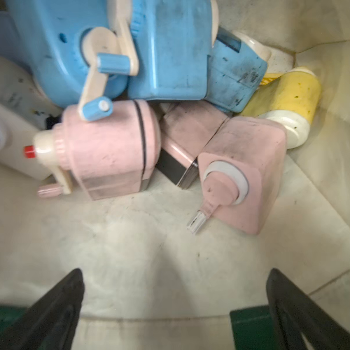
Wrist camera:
How big is the gap between the gripper tips and the pink pencil sharpener seen at (243, 169), in centimeters? Reply in plain English. The gap from the gripper tips to the pink pencil sharpener seen at (243, 169) is around 8.4 centimetres.
